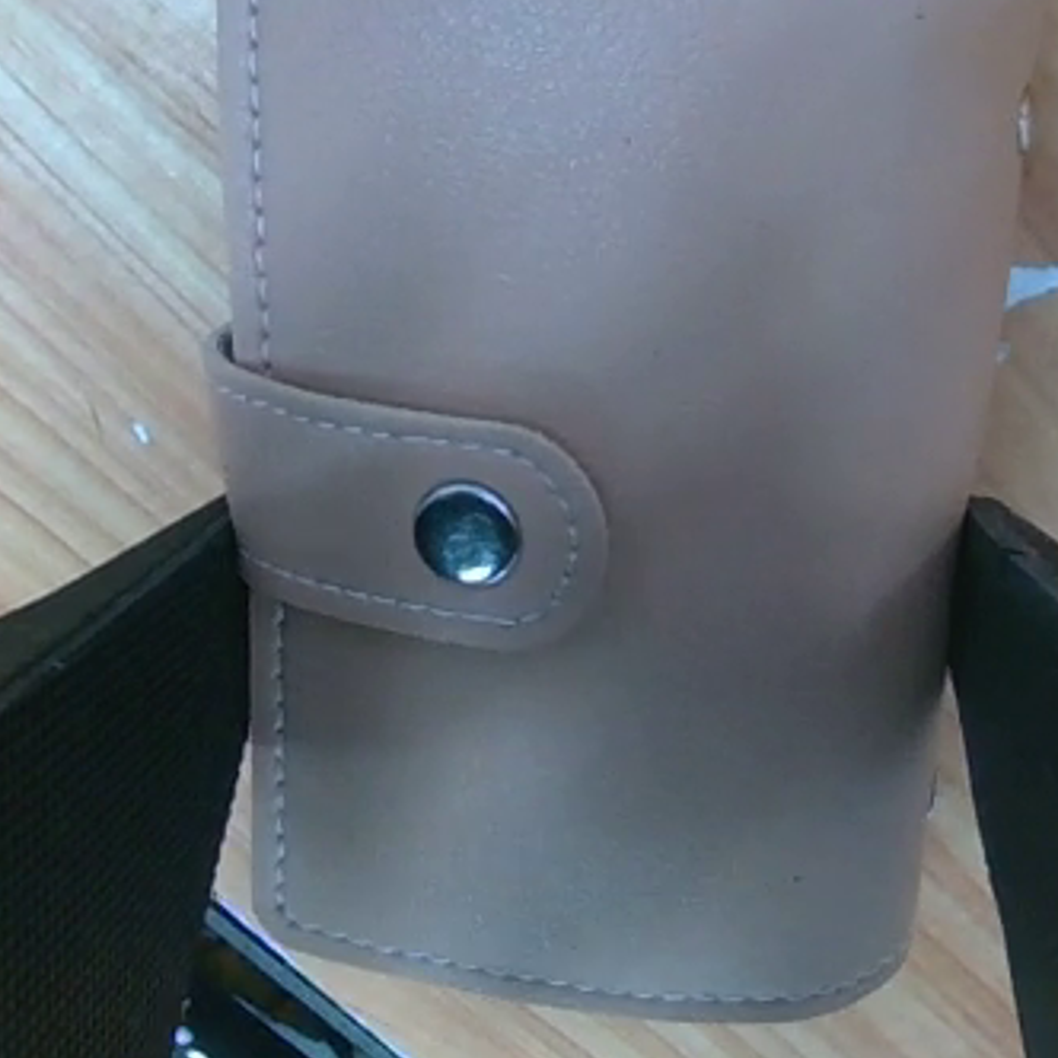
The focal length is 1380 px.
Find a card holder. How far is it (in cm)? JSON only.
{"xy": [635, 237], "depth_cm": 11.3}
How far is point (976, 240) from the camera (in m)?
0.121
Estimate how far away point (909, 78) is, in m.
0.112
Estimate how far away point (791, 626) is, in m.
0.122
